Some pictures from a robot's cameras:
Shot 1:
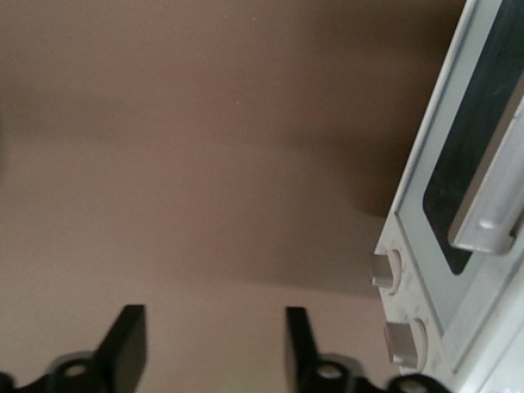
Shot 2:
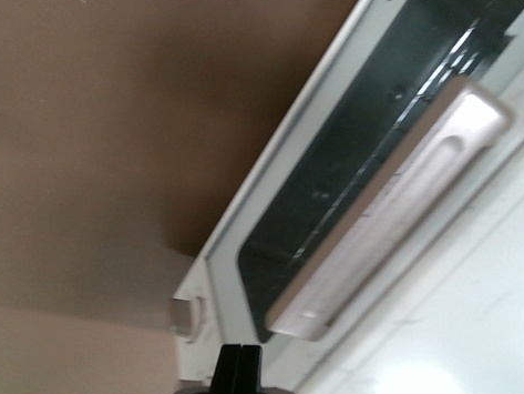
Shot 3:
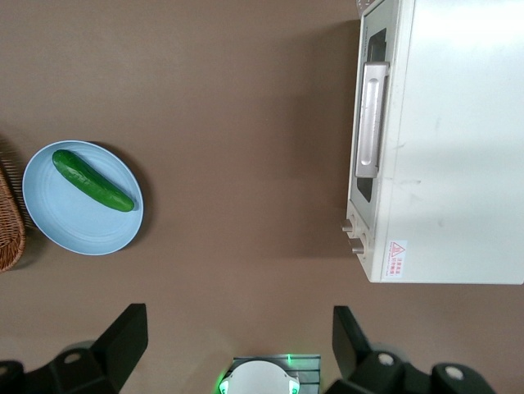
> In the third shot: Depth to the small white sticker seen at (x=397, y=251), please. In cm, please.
40.3 cm.
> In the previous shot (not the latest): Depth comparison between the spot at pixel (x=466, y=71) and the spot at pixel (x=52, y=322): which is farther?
It's the spot at pixel (x=52, y=322).
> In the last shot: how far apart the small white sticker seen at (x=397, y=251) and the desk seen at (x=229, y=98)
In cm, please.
That's roughly 36.4 cm.
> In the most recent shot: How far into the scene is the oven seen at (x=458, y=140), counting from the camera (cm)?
Roughly 35.6 cm from the viewpoint.
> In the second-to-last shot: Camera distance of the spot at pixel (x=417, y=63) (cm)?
Around 25.8 cm.
